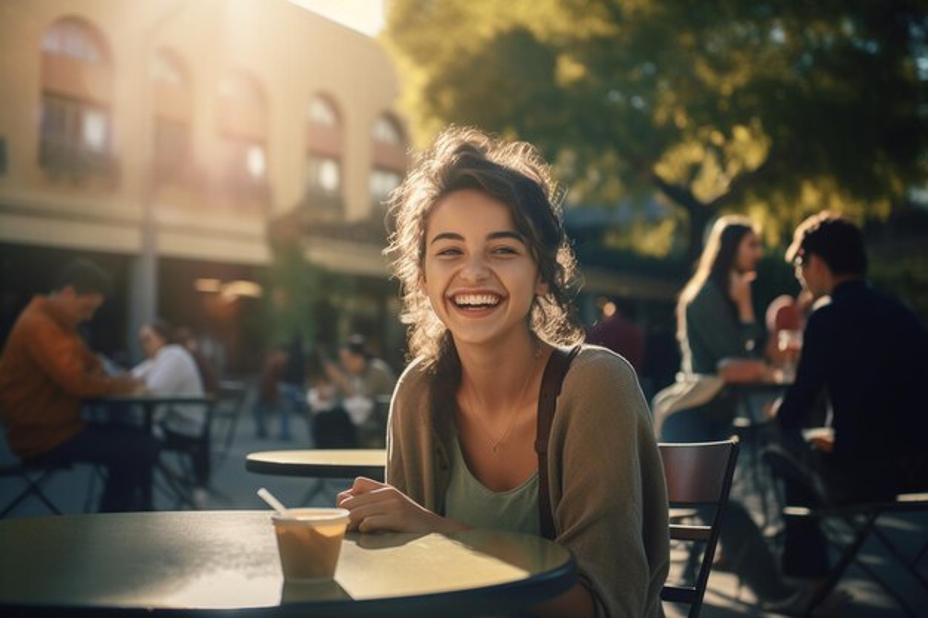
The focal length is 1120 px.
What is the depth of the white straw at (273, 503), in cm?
203.3
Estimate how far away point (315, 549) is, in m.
1.70
